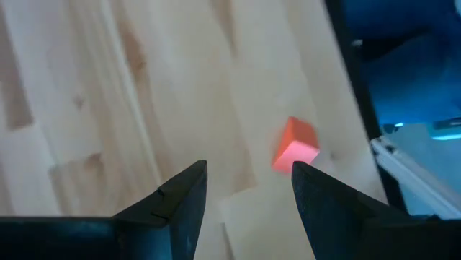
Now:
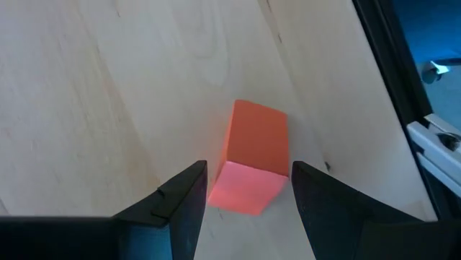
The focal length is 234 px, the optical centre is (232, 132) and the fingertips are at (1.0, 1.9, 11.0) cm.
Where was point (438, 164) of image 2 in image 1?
[385, 161]
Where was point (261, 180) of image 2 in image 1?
[306, 151]
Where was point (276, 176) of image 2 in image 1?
[314, 150]
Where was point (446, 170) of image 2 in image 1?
[389, 164]
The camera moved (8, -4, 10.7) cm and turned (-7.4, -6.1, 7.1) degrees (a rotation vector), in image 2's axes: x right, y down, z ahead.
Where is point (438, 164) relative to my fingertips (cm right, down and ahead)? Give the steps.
Match in image 1: (385, 161)
Lens distortion: small
With the camera's turn undone = (385, 161) rotated by (7.4, 6.1, -7.1) degrees = (424, 110)
Shift in y = 110 − 164 = -54 px
Pixels from centre = 110 − 132 = -22 px
Depth = (focal length × move down − pixels from centre × move ahead) / shift = (234 × (-4) − (-22) × 10.7) / (-54) = (-936 − (-235.4)) / (-54) = -700.6 / (-54) = 13.0 cm
Right of the camera ≈ 11.6 cm
Down from the camera ≈ 1.8 cm
Offset = (right, down, depth) − fingertips = (11.6, 1.8, 13.0) − (1.0, 1.9, 11.0) = (10.6, -0.1, 2.0) cm
Between the fingers? no
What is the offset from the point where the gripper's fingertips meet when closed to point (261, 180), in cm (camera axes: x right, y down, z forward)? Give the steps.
Match in image 1: (306, 151)
Lens distortion: small
With the camera's turn undone = (306, 151) rotated by (7.4, 6.1, -7.1) degrees = (334, 110)
Shift in x = 334 − 261 = 73 px
Pixels from centre = 334 − 232 = 102 px
Depth = (focal length × move right − pixels from centre × move ahead) / shift = (234 × 8 − 102 × 10.7) / 73 = (1872 − 1091.4) / 73 = 780.6 / 73 = 10.7 cm
Right of the camera = (x − centre x) × depth / focal length = (261 − 232) × 10.7 / 234 = 1.3 cm
Down from the camera = (y − centre y) × depth / focal length = (180 − 132) × 10.7 / 234 = 2.2 cm
Offset = (right, down, depth) − fingertips = (1.3, 2.2, 10.7) − (1.0, 1.9, 11.0) = (0.3, 0.3, -0.3) cm
Between the fingers? yes
